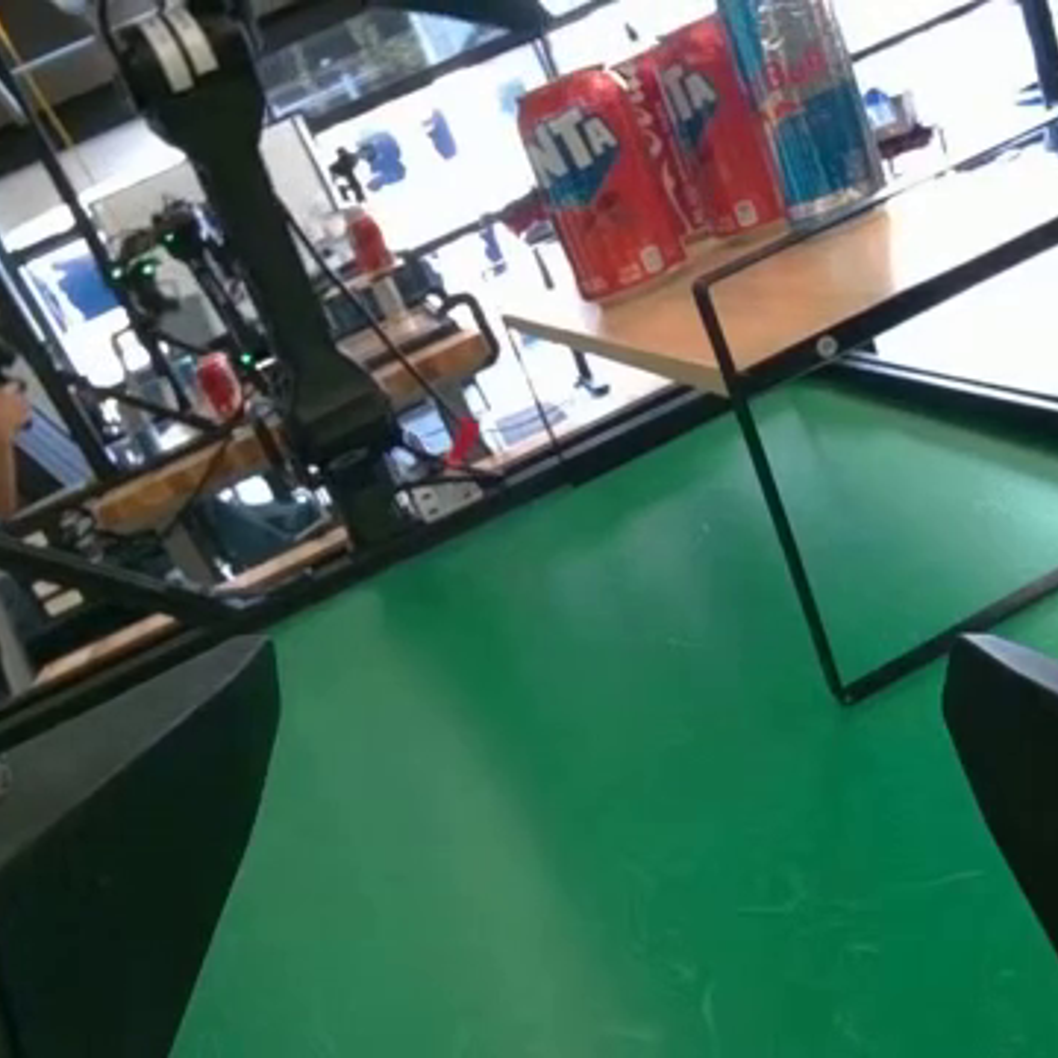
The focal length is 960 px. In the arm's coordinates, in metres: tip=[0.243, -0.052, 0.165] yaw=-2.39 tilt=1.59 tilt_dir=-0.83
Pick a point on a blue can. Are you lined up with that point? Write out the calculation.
Blue can: pixel (821, 133)
Going straight down, the gripper lands: below the picture
Gap right in the picture ~ 0.146 m
Gap up in the picture ~ 0.410 m
Picture right, in the arm's axes = (cos(yaw), sin(yaw)) = (cos(-2.39), sin(-2.39)) = (-0.731, -0.683)
Picture up, in the arm's axes = (-sin(yaw), cos(yaw)) = (0.683, -0.731)
Move = gap right * picture right + gap up * picture up = 0.146 * (-0.731, -0.683) + 0.410 * (0.683, -0.731) = (0.173, -0.399) m
New position = tip + move = (0.243, -0.052) + (0.173, -0.399) = (0.416, -0.451) m
Length of the move = sqrt(0.173**2 + (-0.399)**2) = 0.435 m
Lined up (within 0.02 m)? 0.435 >= 0.02, so no
